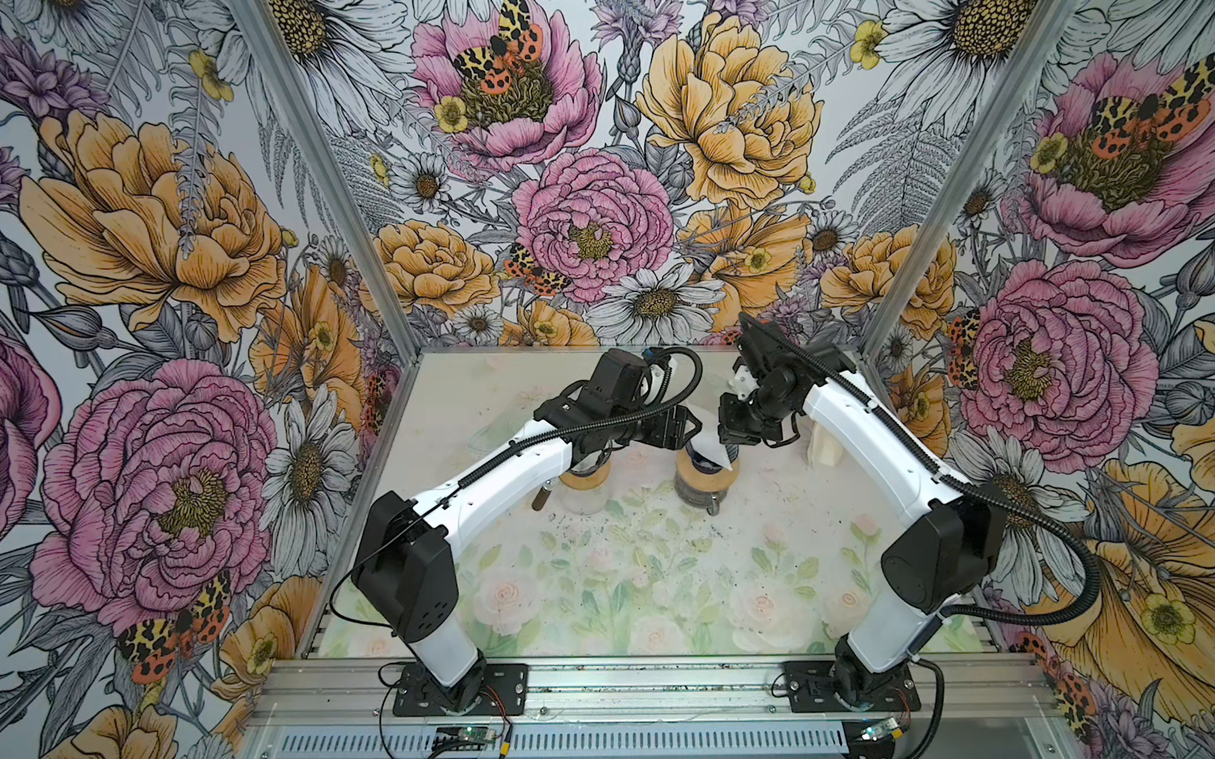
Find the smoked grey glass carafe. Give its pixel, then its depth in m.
(695, 498), 0.940 m
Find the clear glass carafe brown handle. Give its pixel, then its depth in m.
(581, 501), 0.960 m
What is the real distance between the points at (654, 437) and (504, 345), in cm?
70.0
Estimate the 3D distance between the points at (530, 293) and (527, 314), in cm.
6.9
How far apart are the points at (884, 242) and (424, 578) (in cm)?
109.4
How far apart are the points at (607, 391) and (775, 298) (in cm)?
70.7
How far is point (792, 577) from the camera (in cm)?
87.3
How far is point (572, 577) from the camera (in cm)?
87.1
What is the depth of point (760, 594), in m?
0.853
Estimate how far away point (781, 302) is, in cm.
117.7
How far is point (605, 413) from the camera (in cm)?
62.4
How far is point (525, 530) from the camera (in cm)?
93.4
